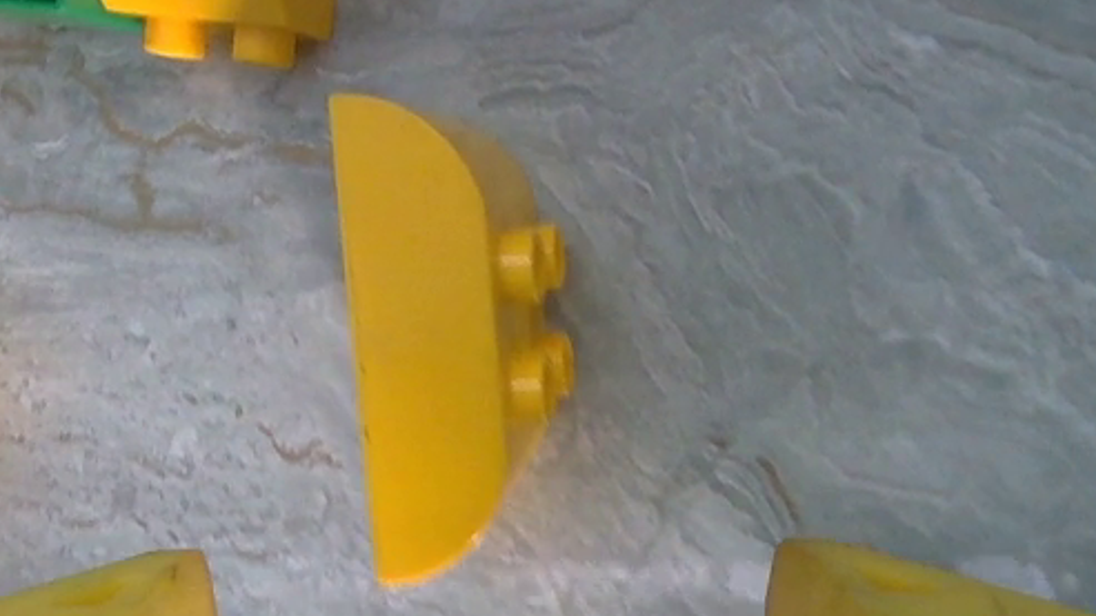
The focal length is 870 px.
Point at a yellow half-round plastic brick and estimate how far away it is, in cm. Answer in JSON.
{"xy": [439, 336], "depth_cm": 10.9}
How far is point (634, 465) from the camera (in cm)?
13.5
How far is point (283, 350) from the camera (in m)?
0.149
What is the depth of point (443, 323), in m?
0.108
